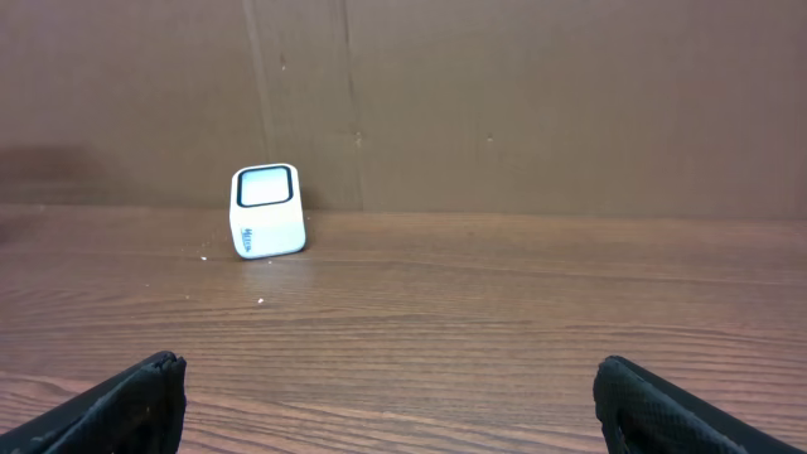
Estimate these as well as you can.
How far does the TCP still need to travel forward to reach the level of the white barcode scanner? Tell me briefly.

About 39.1 cm.

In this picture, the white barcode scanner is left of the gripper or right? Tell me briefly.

My answer: left.

